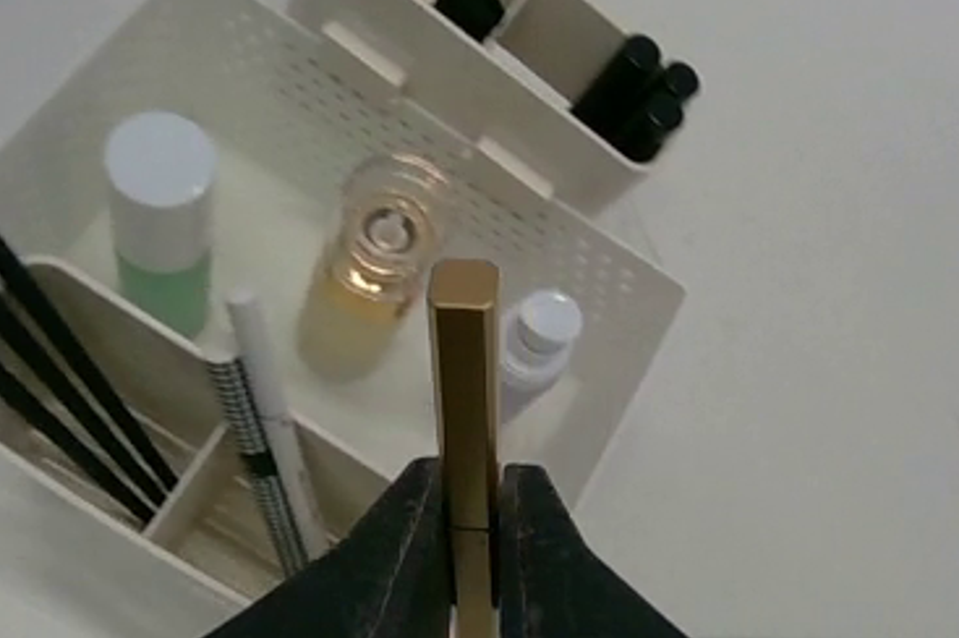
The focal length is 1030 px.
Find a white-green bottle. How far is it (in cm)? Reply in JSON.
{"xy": [163, 207], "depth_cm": 27.3}
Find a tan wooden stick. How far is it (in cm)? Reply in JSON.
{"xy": [463, 351], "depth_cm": 11.9}
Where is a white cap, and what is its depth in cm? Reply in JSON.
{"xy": [534, 338], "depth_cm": 31.0}
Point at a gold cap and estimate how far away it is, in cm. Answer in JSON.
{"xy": [377, 247], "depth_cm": 30.8}
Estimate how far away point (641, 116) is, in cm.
30.6
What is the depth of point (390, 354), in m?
0.402
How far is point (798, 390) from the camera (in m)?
0.461
